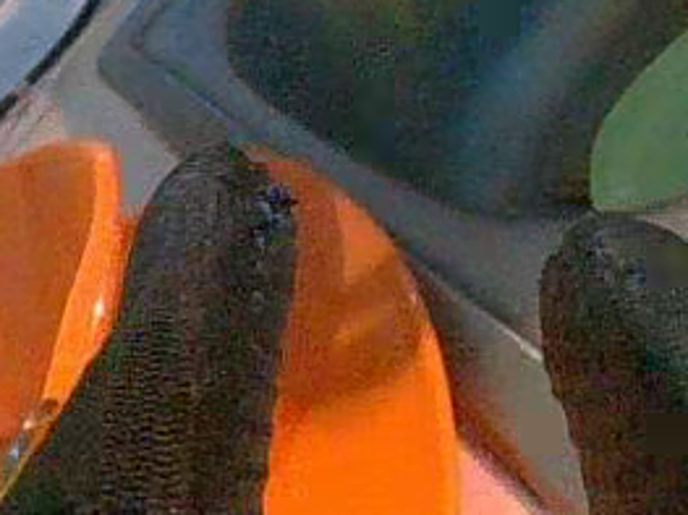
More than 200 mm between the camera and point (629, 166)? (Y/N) Y.
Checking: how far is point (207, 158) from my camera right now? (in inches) Around 3.9 in.
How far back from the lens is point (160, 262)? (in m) Around 0.082 m.
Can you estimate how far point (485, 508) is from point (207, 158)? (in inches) Around 4.6 in.
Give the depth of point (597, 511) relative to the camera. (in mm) Around 93 mm.
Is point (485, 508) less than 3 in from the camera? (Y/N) N.
